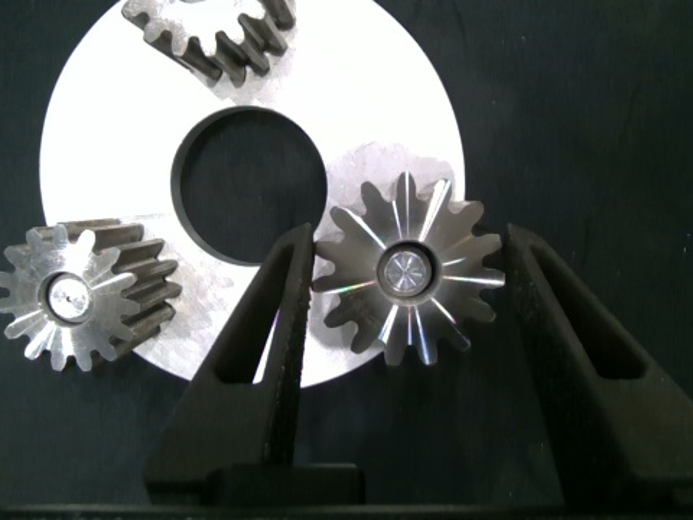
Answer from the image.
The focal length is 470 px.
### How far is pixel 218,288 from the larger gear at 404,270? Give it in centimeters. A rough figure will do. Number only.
7

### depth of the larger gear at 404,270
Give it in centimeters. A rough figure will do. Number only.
12

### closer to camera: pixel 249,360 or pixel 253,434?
pixel 253,434

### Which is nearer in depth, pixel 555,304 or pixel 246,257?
pixel 555,304

